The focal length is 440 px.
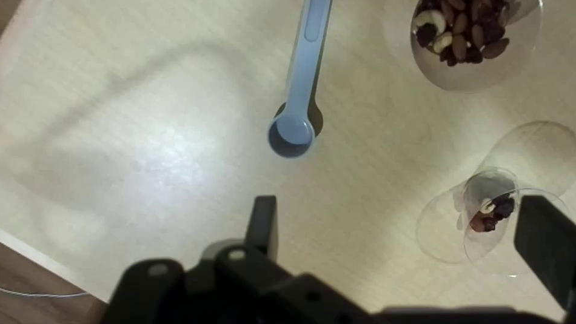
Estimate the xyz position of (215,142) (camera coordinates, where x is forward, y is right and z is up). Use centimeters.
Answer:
(41.0, -6.5, 1.8)

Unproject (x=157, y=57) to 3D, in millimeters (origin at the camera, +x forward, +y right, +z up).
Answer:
(381, -108, 88)

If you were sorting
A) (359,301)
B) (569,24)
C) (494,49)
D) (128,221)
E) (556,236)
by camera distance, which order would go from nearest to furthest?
1. (556,236)
2. (494,49)
3. (569,24)
4. (128,221)
5. (359,301)

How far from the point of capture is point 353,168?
16.25 inches

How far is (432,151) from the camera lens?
40.1 cm

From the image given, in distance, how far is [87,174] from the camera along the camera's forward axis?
0.432 m

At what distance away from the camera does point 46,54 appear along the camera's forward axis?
1.267ft

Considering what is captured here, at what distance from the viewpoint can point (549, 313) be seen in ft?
1.552

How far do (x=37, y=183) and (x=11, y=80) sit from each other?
0.325ft

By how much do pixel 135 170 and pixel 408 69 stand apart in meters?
0.265

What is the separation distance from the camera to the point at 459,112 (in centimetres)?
38.5

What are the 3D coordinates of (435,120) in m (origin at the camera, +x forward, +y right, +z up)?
(0.389, 0.131, 0.037)

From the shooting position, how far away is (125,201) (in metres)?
0.442

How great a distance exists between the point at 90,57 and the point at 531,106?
1.245 feet

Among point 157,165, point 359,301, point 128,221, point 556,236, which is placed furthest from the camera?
point 359,301

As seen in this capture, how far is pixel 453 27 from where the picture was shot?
326 mm

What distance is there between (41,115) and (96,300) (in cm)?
132.2

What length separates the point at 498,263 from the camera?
44.9cm

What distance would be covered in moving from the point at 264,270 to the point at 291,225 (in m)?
0.336

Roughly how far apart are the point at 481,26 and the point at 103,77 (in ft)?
1.006

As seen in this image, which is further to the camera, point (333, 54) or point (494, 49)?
point (333, 54)

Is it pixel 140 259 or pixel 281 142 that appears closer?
pixel 281 142

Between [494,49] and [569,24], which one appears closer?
[494,49]
